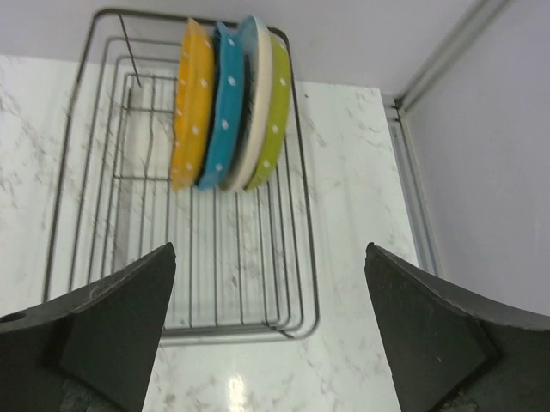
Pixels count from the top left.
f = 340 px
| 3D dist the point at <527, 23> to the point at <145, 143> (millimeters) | 523 |
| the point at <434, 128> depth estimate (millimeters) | 578 |
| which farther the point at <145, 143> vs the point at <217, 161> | point at <145, 143> |
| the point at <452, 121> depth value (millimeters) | 538 |
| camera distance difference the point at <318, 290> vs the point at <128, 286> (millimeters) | 358 |
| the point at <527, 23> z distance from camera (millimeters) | 413 |
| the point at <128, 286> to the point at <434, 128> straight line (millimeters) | 597 |
